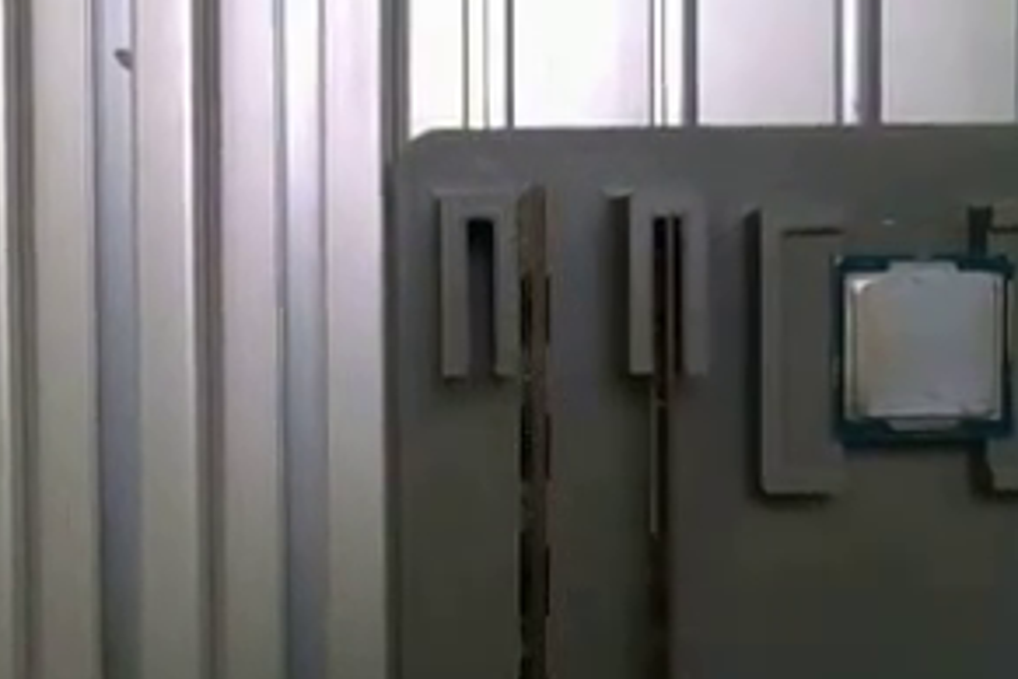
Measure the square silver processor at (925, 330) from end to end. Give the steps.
Actual span: about 3.4 cm
Edge pixels: (925, 260), (925, 432)
Span in the image = 432 - 260 = 172 px
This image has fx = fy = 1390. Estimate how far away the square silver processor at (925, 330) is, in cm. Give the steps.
Distance = focal length * actual span / span in the image = 1390 * 3.4 / 172 = 27.5 cm
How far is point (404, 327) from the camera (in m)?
0.288
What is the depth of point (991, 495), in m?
0.288
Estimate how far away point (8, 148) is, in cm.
29.0
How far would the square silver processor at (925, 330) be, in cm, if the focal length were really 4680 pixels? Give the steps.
Distance = focal length * actual span / span in the image = 4680 * 3.4 / 172 = 92.5 cm
